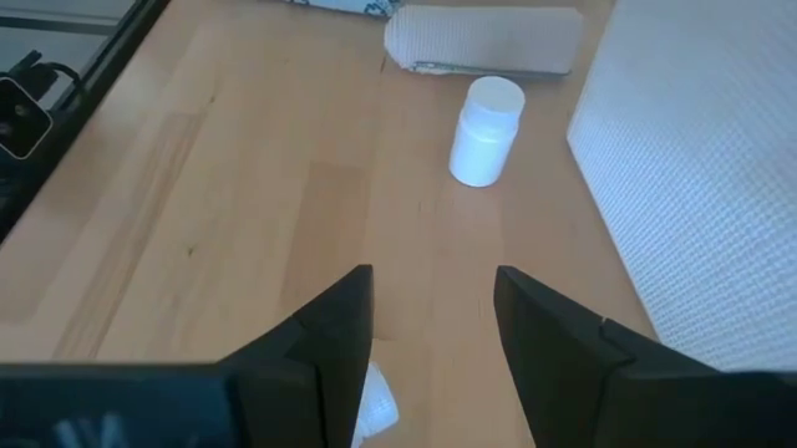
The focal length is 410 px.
Q1. What is the real-world size of the small white bottle seen at [491, 112] at its longest?
A1. About 7.6 cm

Q2. Would you mind estimating how wide the small white bottle seen at [491, 112] is?
A2. About 3.6 cm

